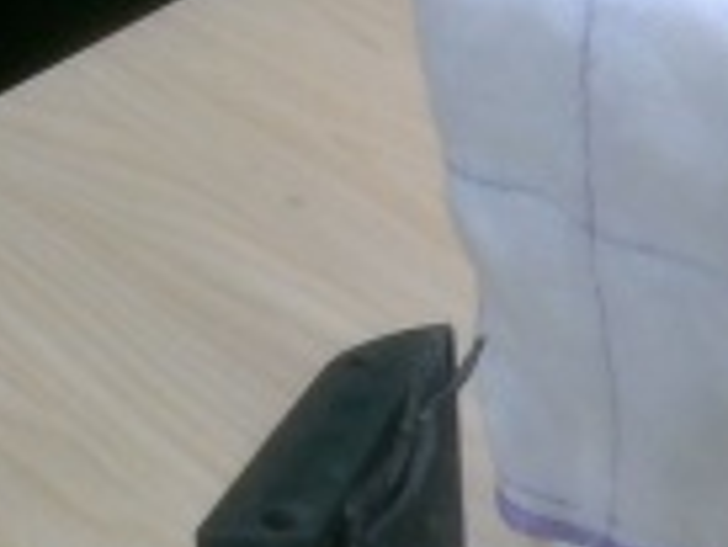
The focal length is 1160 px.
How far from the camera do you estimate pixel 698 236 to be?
196mm

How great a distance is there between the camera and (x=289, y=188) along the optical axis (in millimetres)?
502

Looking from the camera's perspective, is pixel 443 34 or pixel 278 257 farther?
pixel 278 257

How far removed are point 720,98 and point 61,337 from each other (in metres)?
0.339

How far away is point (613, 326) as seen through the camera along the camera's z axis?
0.224 m

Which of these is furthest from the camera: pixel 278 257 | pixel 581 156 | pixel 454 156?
pixel 278 257

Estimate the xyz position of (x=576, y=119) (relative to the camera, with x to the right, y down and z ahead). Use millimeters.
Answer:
(38, -27, 204)

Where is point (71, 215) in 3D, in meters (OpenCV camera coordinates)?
(-0.116, -0.023, 0.527)

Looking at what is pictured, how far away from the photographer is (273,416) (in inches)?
16.24

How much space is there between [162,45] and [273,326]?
221 mm

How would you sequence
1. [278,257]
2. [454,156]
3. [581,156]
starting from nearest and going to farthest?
1. [581,156]
2. [454,156]
3. [278,257]

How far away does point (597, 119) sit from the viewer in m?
0.200

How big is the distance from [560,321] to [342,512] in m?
0.169

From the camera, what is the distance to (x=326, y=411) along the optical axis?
8.4cm

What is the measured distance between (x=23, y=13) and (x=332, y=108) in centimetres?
85.2

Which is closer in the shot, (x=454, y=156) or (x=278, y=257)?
(x=454, y=156)

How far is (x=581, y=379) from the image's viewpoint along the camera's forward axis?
0.240 m

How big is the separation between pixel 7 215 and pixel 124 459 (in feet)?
0.536

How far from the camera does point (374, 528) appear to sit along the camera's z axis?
7.4 centimetres

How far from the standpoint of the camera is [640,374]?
22.6cm

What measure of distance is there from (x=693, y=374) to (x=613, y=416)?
2.8 cm

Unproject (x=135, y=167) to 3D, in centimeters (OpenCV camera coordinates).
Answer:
(-9.4, -4.5, 54.2)
